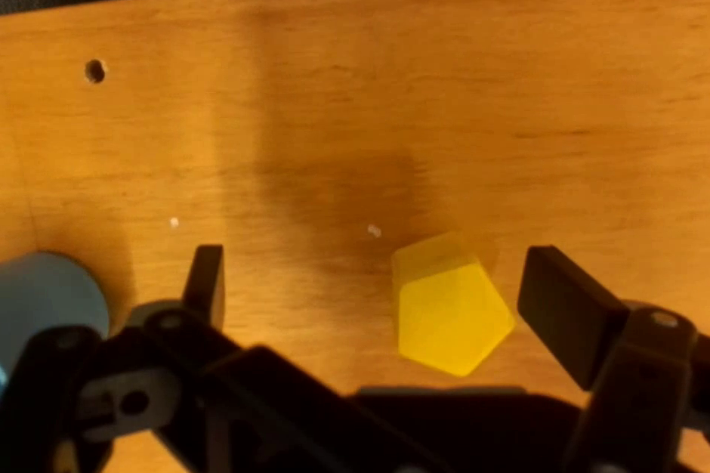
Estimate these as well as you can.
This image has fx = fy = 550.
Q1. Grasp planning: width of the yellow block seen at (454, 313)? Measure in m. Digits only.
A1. 0.032

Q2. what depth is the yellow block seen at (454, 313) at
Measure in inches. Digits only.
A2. 6.5

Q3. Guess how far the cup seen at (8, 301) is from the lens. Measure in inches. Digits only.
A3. 7.3

